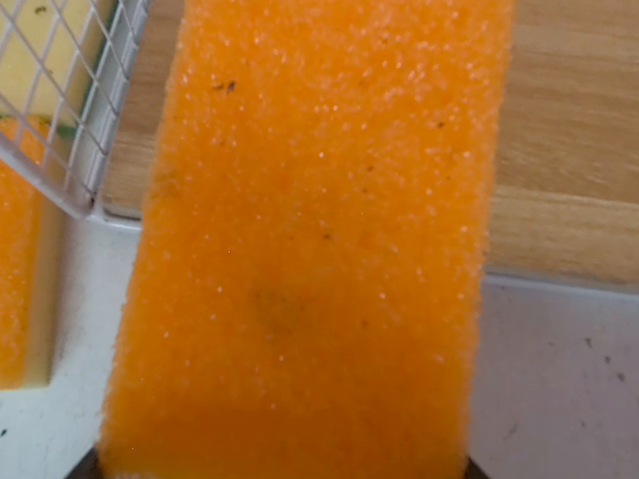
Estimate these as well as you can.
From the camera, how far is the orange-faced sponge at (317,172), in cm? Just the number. 9.0
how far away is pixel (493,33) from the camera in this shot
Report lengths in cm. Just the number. 9.1
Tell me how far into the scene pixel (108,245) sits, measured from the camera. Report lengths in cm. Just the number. 13.2
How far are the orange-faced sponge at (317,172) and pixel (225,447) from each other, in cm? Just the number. 5.2
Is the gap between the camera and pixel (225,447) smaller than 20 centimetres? Yes.
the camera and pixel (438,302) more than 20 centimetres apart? No.
